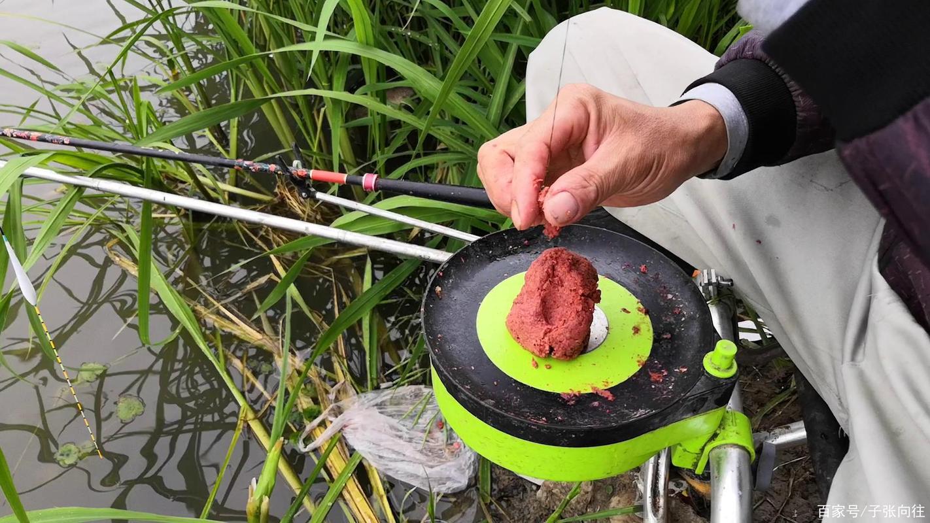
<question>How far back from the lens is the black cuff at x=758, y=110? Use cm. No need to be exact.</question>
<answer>49</answer>
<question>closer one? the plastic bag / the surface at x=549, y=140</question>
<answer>surface at x=549, y=140</answer>
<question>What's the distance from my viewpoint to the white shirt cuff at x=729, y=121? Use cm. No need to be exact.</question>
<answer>49</answer>
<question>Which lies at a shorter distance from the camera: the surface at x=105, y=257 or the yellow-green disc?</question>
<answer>yellow-green disc</answer>
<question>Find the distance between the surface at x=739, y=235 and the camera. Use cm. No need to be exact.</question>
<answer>52</answer>
